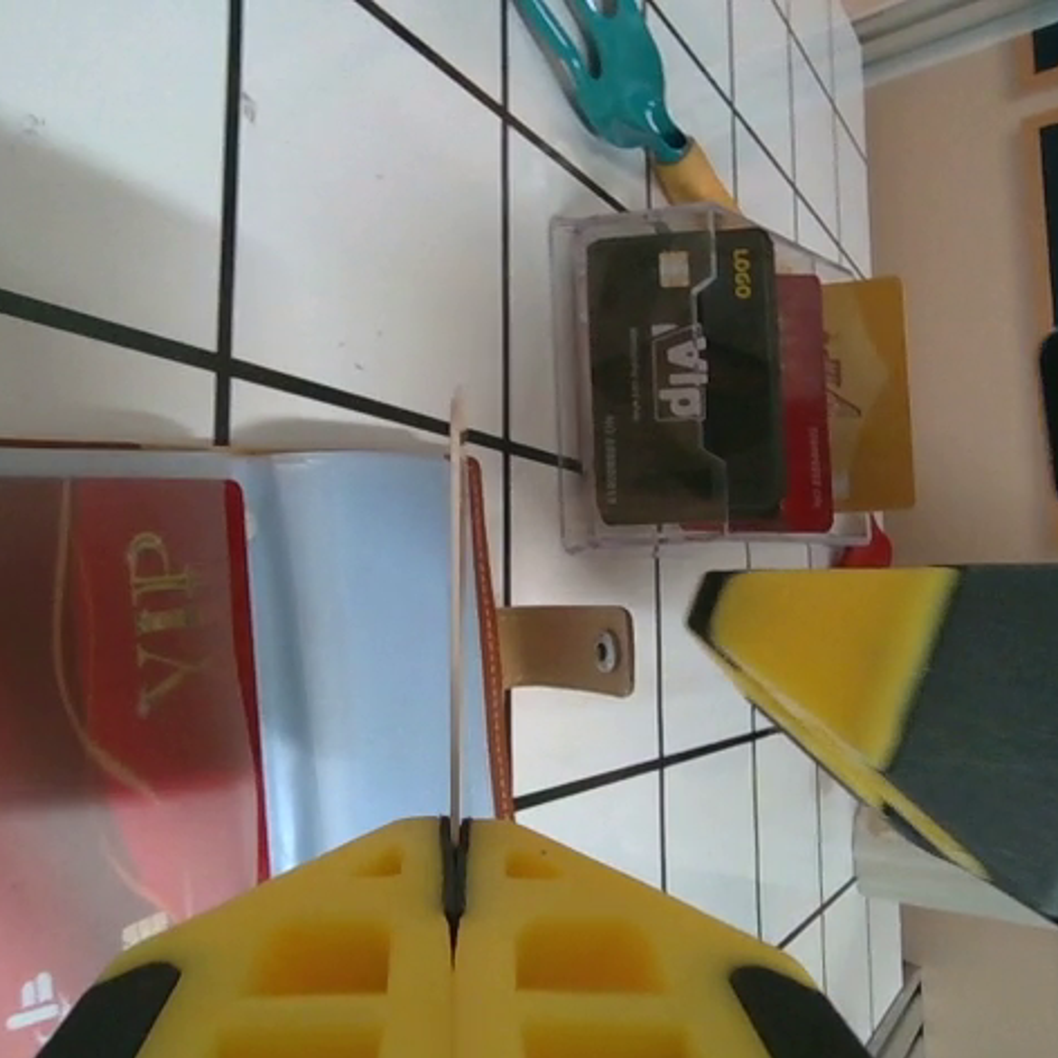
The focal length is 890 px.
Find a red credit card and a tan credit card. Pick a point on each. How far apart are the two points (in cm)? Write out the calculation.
Red credit card: pixel (95, 592), depth ≈ 13.6 cm
Tan credit card: pixel (873, 442), depth ≈ 31.7 cm
Difference across the image ≈ 21.3 cm
Depth difference = 31.7 - 13.6 = 18.1 cm
Distance = sqrt(difference across the image^2 + depth difference^2) = sqrt(21.3^2 + 18.1^2) = 28.0 cm
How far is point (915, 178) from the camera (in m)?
0.710
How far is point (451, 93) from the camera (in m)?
0.240
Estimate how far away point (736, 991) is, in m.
0.060
